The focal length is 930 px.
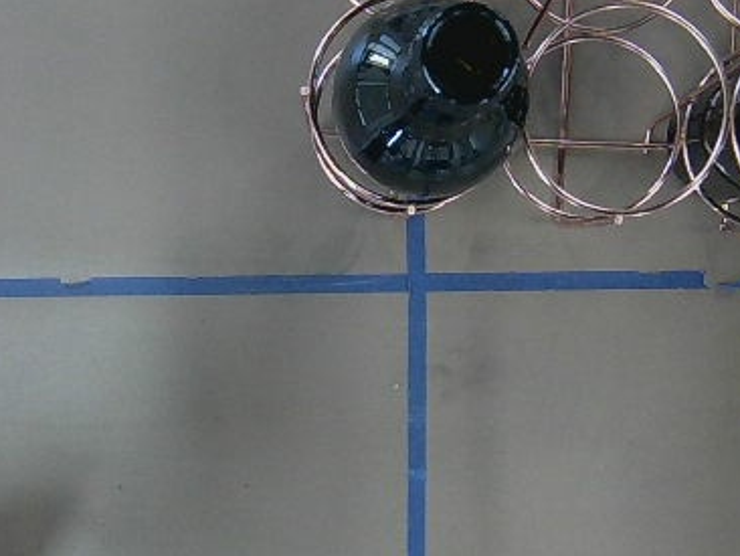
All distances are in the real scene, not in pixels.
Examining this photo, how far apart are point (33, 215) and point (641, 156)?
324mm

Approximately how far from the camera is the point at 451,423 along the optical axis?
50.3cm

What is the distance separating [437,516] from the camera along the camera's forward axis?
0.504 m

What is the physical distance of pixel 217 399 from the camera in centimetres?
50.0

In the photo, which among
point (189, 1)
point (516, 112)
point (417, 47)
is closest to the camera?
point (417, 47)

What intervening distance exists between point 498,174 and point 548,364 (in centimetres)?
10.5

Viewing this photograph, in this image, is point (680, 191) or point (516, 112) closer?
point (516, 112)

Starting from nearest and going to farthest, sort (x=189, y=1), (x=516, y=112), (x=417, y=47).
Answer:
(x=417, y=47)
(x=516, y=112)
(x=189, y=1)

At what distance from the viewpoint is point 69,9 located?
1.619ft

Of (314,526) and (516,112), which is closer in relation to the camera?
(516,112)

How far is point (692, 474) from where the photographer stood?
50.6 cm

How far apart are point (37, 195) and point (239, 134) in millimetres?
112

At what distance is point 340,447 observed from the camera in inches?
19.78

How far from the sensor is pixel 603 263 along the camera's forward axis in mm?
503

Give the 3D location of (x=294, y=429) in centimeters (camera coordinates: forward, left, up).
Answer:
(50.2, 4.1, -8.2)

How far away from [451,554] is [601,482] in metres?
0.091

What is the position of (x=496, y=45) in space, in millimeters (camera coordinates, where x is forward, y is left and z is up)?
(241, -32, 59)

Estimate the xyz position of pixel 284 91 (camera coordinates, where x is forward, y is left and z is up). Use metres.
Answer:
(0.497, 0.045, 0.097)

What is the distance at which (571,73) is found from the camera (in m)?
0.500

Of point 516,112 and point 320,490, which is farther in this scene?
point 320,490

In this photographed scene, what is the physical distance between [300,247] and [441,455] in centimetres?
13.6

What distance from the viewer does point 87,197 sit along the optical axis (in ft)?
1.628

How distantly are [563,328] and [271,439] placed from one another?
0.552 ft
